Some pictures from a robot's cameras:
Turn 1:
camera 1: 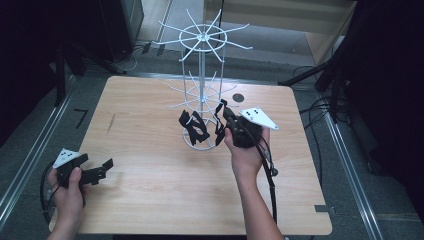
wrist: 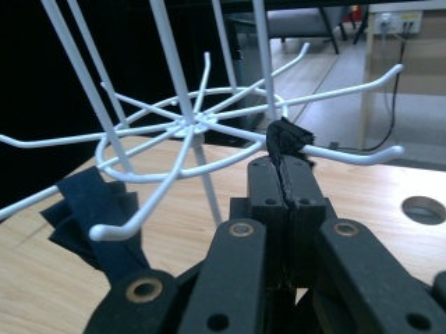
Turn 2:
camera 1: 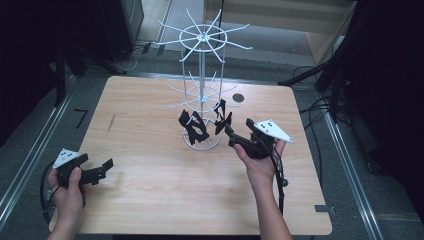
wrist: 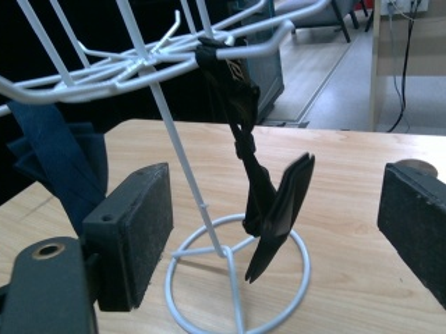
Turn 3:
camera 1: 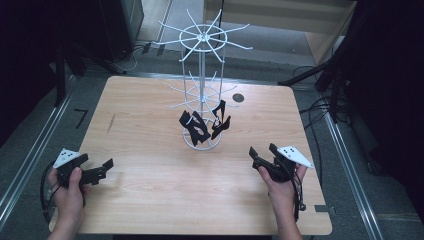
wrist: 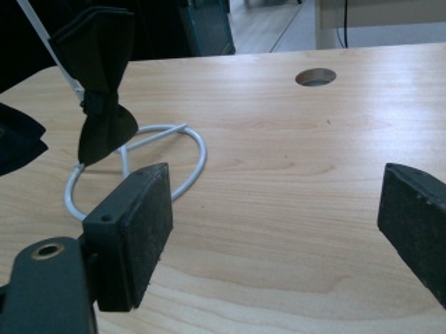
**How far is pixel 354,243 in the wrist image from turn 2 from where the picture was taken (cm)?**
27.5

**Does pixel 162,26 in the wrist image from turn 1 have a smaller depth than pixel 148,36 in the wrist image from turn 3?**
yep

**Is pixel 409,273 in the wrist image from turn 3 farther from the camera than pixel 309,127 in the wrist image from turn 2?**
nope

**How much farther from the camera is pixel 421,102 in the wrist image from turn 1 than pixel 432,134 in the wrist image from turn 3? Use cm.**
156.3

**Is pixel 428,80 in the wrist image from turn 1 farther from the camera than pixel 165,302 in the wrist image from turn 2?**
yep

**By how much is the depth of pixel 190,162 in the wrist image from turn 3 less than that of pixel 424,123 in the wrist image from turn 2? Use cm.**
117.7

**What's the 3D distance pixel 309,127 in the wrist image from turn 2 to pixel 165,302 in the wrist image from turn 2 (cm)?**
156.0

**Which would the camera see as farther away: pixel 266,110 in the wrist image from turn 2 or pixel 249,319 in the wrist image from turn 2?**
pixel 266,110 in the wrist image from turn 2

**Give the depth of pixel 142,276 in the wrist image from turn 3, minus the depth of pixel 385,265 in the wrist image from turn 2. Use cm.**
-17.2

